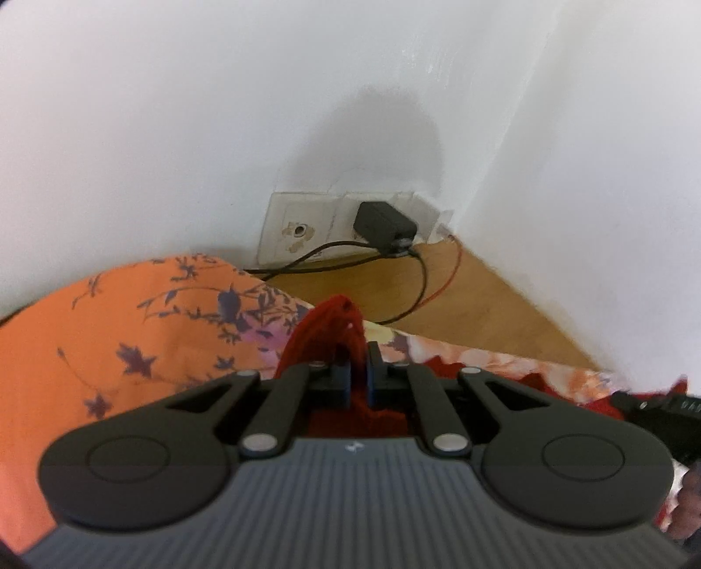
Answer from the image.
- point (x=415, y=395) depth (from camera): 3 in.
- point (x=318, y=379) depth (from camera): 4 in.
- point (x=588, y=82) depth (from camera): 15 in.
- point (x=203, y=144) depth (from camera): 10 in.
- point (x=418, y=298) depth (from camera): 17 in.
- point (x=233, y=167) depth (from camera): 11 in.
